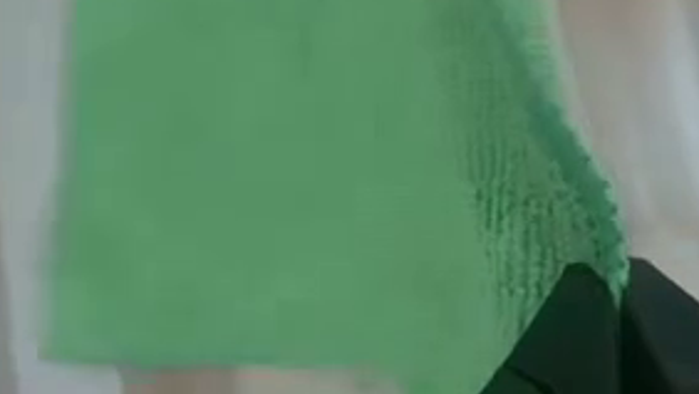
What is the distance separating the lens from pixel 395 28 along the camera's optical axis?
29.3 cm

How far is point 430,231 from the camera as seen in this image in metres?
0.286

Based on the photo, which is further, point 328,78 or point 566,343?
point 328,78

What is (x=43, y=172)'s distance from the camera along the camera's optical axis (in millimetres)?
314

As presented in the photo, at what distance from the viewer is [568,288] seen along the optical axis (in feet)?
0.300

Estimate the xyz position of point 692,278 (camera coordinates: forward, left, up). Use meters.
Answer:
(0.266, -0.120, -0.029)

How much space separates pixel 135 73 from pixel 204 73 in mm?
25

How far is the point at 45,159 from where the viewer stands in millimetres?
314

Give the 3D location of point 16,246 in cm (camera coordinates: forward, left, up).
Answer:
(31.3, 11.4, -1.7)

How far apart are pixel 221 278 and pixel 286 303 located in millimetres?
24

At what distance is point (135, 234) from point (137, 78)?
56mm

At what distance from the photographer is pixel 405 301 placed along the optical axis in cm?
28.5

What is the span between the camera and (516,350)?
0.254 ft

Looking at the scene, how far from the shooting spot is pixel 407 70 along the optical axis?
0.291m

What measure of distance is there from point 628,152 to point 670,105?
0.076 ft

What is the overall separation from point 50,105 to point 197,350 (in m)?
0.104

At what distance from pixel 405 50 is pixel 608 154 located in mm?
82

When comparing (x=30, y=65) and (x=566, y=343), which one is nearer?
(x=566, y=343)

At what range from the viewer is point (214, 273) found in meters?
0.299

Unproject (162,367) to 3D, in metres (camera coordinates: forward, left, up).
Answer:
(0.299, 0.062, -0.059)
